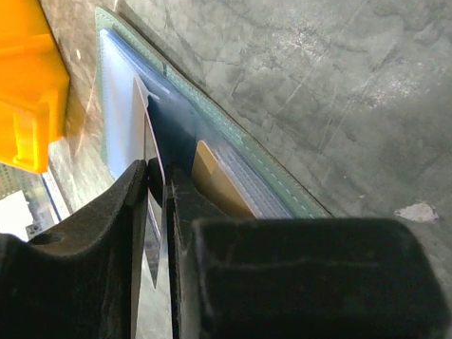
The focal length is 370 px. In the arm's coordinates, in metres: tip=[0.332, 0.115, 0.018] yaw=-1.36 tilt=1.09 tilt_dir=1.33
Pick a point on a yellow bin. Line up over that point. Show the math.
Yellow bin: pixel (5, 67)
Spot straight below the gripper: (185, 157)
Error right in the image ~ -0.165 m
Error up in the image ~ -0.003 m
Image right, in the arm's axes = (cos(yaw), sin(yaw)) = (cos(-1.36), sin(-1.36)) = (0.209, -0.978)
Image up, in the arm's axes = (-sin(yaw), cos(yaw)) = (0.978, 0.209)
Move = error right * image right + error up * image up = -0.165 * (0.209, -0.978) + (-0.003) * (0.978, 0.209) = (-0.037, 0.161) m
New position = tip + move = (0.332, 0.115) + (-0.037, 0.161) = (0.295, 0.276) m
Distance to move = sqrt((-0.037)**2 + 0.161**2) = 0.165 m
Lined up already (within 0.02 m)? 0.165 >= 0.02, so no
